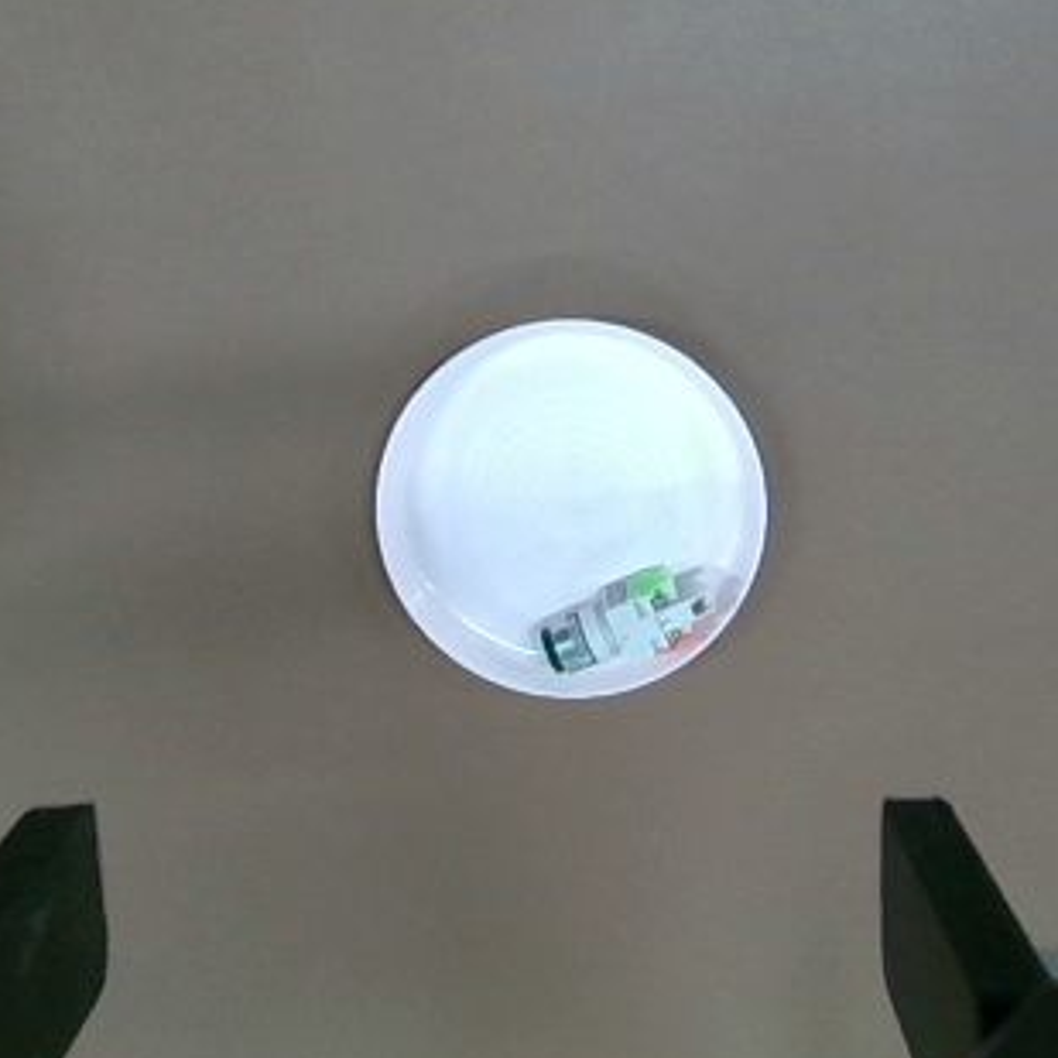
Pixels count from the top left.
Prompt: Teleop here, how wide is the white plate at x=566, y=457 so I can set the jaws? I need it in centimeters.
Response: 18.3

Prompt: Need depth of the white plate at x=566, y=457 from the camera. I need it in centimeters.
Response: 63.3

